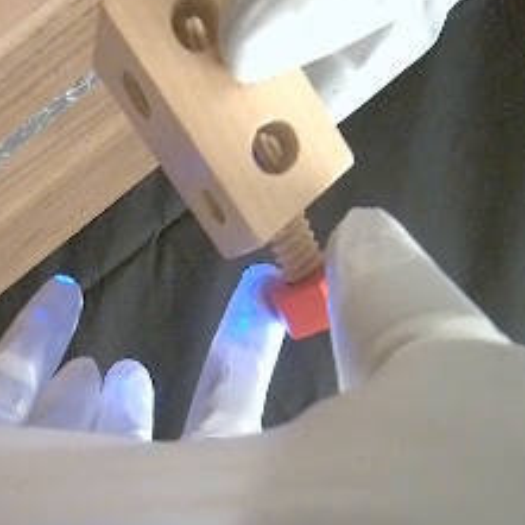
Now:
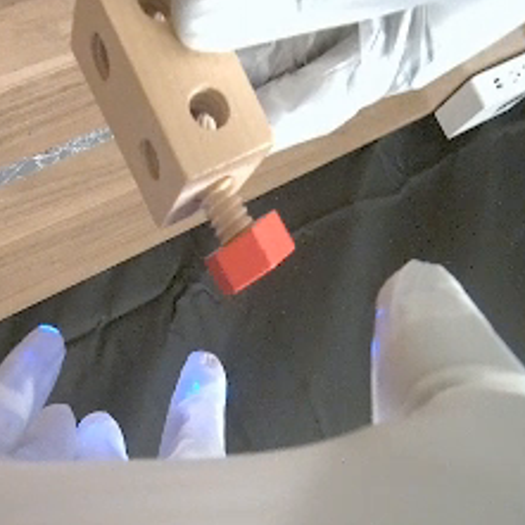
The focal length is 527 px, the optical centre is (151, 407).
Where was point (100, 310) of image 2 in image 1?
[153, 217]
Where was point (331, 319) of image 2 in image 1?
[411, 174]
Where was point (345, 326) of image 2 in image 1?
[428, 179]
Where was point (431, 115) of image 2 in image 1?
out of view
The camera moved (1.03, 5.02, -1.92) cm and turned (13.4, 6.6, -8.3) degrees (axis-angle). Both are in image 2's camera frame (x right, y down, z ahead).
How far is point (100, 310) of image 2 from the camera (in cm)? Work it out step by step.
Same point in image 1: (153, 217)
Lens distortion: small, but non-square pixels can throw off triangulation
Estimated depth ≈ 61.1 cm
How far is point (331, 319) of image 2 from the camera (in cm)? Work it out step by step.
Same point in image 1: (411, 174)
Lens distortion: small, but non-square pixels can throw off triangulation
Estimated depth ≈ 70.1 cm
